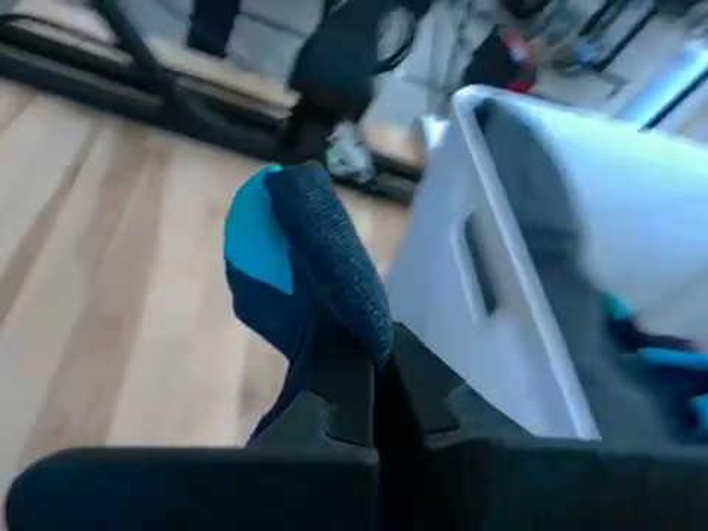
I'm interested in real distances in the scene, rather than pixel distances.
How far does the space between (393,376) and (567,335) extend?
0.904ft

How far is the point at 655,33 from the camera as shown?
13.249 ft

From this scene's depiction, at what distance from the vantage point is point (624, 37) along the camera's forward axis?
4031 mm

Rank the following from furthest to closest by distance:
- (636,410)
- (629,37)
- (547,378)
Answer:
(629,37), (636,410), (547,378)

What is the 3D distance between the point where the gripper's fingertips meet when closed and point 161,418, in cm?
28.4

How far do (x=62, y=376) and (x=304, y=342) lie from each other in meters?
0.29

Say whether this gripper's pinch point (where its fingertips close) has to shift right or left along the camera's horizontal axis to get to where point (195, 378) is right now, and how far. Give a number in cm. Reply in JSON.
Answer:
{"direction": "left", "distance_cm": 12.7}

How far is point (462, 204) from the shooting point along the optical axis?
0.33m

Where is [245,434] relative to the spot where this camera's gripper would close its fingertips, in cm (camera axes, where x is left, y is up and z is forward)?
(8.5, -11.1, 24.9)

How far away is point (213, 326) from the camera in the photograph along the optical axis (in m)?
0.40

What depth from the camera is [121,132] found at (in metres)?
0.49

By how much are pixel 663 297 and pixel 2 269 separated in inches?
26.35

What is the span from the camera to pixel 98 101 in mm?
493

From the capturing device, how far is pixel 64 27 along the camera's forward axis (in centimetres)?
53.3

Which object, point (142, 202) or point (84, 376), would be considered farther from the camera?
point (142, 202)

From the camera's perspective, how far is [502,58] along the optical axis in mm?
2916

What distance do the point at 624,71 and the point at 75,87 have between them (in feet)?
14.86

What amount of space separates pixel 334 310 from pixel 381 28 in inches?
17.91

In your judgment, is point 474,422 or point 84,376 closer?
point 474,422

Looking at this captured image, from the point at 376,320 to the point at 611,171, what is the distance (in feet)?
1.40

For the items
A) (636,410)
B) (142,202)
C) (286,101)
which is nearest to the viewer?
(636,410)

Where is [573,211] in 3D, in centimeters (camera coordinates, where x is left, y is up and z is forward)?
(-16.4, 4.0, 37.3)

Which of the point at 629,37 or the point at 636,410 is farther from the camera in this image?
the point at 629,37

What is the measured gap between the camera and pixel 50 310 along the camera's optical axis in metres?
0.35

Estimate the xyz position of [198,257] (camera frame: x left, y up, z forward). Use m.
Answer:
(0.147, 0.008, 0.440)

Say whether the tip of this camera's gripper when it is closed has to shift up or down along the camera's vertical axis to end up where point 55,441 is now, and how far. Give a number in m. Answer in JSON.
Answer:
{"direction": "down", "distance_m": 0.097}

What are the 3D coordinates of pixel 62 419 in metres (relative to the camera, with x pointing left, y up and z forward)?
(0.198, -0.105, 0.306)
